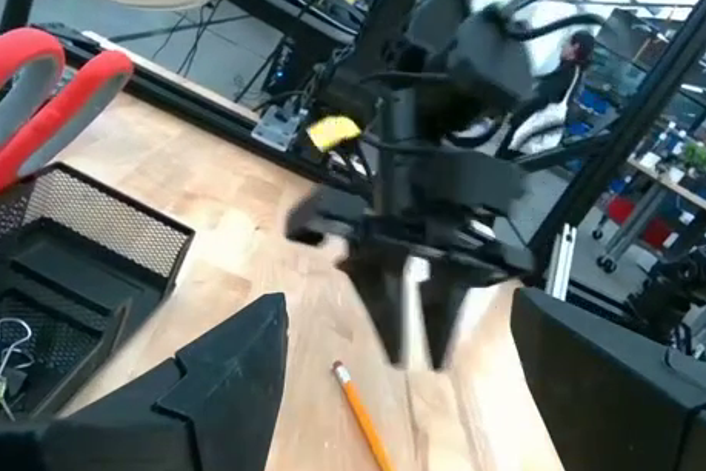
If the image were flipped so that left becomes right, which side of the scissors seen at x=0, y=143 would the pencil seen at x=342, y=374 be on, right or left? left
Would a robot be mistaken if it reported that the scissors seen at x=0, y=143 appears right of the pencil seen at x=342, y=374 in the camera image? yes
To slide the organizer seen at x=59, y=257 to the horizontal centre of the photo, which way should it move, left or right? right
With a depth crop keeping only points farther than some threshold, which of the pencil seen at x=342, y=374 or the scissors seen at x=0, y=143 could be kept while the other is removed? the pencil
